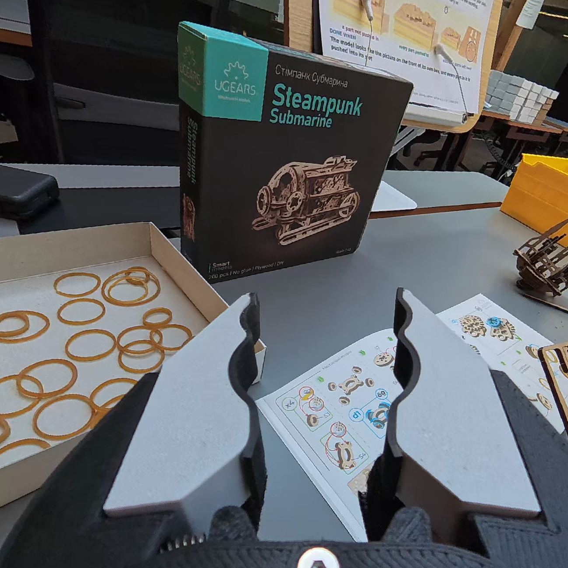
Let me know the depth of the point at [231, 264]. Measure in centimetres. 31.8 cm
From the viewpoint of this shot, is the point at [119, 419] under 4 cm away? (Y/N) N
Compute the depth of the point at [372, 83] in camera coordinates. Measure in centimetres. 29.0 cm
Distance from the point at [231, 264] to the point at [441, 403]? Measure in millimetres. 259 mm
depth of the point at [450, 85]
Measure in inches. 18.6 in
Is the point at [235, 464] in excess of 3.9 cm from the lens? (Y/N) Y
